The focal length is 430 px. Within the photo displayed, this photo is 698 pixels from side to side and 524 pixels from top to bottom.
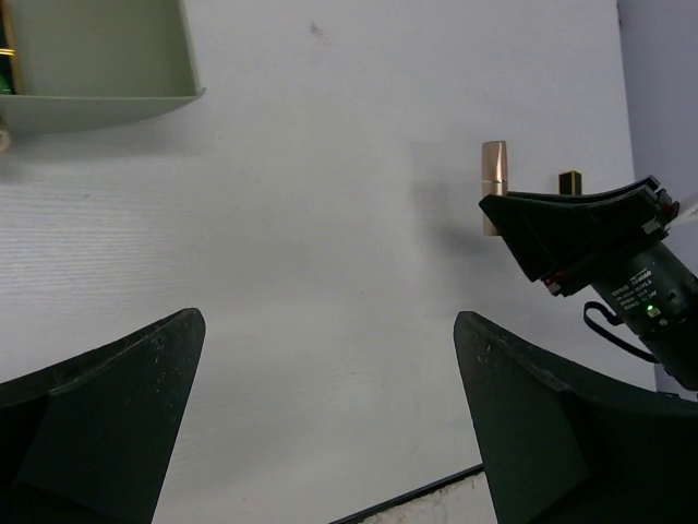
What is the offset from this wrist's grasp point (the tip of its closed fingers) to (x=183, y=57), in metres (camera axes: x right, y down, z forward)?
(-0.088, -0.139, 0.095)

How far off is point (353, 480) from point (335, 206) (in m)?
0.24

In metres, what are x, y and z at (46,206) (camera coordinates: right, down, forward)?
(-0.189, -0.039, 0.267)

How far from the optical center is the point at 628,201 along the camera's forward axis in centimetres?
28.6

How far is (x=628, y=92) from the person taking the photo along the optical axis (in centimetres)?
77.7

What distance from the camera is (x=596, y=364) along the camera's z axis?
0.59 m

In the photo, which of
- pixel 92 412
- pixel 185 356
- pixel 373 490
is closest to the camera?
pixel 92 412

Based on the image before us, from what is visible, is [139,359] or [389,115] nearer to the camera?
[139,359]

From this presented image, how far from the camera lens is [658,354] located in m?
0.30

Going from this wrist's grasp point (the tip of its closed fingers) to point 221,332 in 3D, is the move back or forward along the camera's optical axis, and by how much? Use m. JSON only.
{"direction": "forward", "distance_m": 0.171}

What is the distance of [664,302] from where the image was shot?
28.1cm

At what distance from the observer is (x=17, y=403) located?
0.07 metres

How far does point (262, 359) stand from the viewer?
33.6cm

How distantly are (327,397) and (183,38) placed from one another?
28.2cm

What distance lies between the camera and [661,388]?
69.9 centimetres

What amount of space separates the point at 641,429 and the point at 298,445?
12.77 inches

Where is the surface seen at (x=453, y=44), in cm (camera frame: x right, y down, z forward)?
(12.4, -25.7, 48.4)

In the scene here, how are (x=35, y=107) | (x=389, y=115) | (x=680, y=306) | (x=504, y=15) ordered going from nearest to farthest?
1. (x=35, y=107)
2. (x=680, y=306)
3. (x=389, y=115)
4. (x=504, y=15)

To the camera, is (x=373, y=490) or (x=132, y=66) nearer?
(x=132, y=66)

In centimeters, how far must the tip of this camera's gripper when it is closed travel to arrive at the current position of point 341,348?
23.2

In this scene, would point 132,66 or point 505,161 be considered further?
point 505,161

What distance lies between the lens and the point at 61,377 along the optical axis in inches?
3.33

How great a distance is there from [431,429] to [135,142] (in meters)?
0.36

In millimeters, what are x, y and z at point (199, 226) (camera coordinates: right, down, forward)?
(-108, -32, 317)

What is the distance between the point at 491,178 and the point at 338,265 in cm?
14.8

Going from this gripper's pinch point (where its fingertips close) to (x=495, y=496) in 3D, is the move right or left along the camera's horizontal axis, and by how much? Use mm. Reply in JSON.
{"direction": "right", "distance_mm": 45}

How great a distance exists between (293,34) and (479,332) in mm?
346
